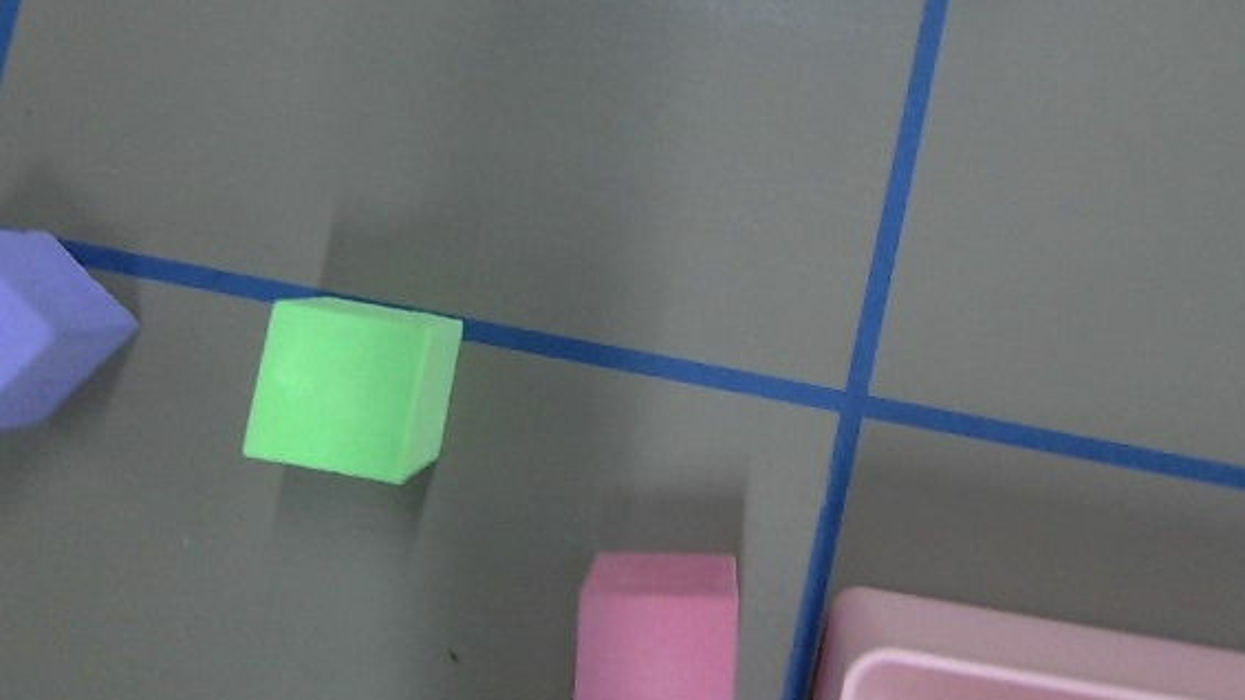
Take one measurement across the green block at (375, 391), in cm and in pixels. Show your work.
True size ≈ 7.4 cm
Opposite edges: (262, 371), (446, 405)
Size in the image = √((446 − 262)² + (405 − 371)²) = 187 px
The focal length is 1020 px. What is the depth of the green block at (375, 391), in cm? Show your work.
Distance = focal length × true size ÷ size in the image = 1020 × 7.4 ÷ 187 = 40.4 cm
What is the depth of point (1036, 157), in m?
0.45
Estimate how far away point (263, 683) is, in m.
0.44
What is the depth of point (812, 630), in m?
0.45
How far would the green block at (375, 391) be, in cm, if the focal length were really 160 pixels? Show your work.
Distance = focal length × true size ÷ size in the image = 160 × 7.4 ÷ 187 = 6.3 cm
